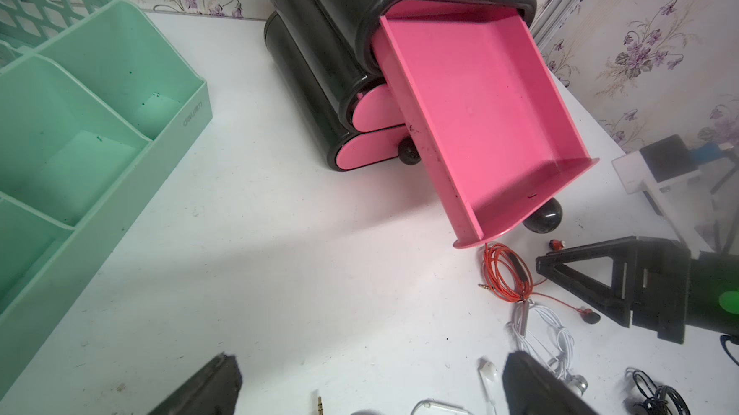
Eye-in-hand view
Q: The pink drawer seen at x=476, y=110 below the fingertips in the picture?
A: no
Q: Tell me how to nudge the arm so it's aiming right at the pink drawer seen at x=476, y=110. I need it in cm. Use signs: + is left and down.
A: [-9.0, -4.7]
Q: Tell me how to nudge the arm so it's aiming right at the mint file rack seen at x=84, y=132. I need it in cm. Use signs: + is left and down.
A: [+23.2, -3.6]
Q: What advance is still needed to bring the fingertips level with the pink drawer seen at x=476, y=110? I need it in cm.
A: 19.3
